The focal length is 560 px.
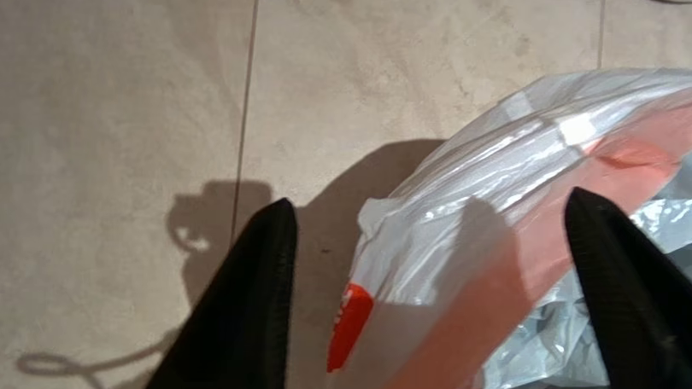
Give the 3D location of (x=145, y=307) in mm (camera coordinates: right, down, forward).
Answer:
(-174, 99, 488)

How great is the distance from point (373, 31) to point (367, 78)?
0.138 ft

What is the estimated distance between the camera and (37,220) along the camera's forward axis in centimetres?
48.8

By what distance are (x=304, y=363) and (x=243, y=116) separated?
0.225m

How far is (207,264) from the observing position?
0.490 metres

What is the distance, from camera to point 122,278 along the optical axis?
0.488m

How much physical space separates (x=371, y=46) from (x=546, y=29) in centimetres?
16.4

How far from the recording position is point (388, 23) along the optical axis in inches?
20.14

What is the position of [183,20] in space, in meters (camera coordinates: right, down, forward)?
(-0.141, -0.150, 0.506)

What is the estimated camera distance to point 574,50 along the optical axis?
517 millimetres

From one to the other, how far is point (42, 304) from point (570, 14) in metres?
0.536

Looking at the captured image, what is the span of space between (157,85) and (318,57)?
0.462 feet

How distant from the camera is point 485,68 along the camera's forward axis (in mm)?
512

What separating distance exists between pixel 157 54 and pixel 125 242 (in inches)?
6.52

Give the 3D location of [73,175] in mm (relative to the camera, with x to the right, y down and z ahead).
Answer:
(-232, -15, 492)

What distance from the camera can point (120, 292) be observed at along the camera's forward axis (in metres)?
0.487

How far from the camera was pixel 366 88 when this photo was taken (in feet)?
1.661

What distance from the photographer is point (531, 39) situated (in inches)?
20.30
